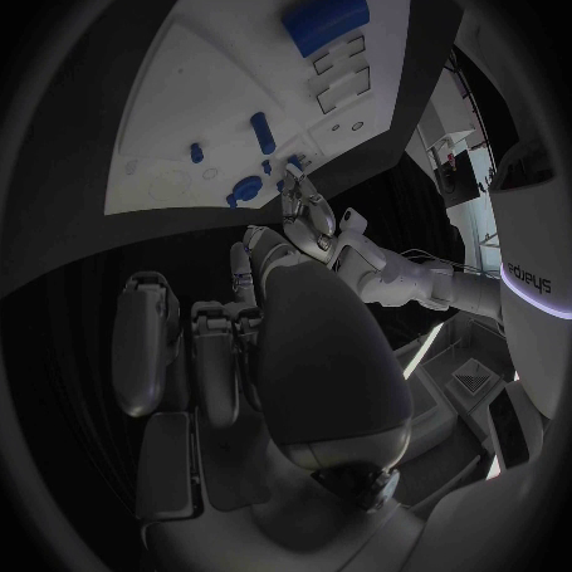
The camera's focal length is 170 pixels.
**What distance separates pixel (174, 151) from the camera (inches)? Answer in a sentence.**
Seen from the camera, pixel (174, 151) lies at a depth of 5.1 in.

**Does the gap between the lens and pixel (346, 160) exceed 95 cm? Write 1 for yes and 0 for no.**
0

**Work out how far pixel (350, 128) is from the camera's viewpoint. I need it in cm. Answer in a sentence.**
Looking through the camera, pixel (350, 128) is about 23.3 cm away.

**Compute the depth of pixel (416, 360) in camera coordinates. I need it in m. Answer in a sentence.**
The depth of pixel (416, 360) is 1.420 m.

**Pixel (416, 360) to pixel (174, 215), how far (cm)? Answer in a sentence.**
A string stretched from pixel (416, 360) to pixel (174, 215) would measure 211.1 cm.

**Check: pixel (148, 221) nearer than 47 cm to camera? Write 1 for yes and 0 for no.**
1

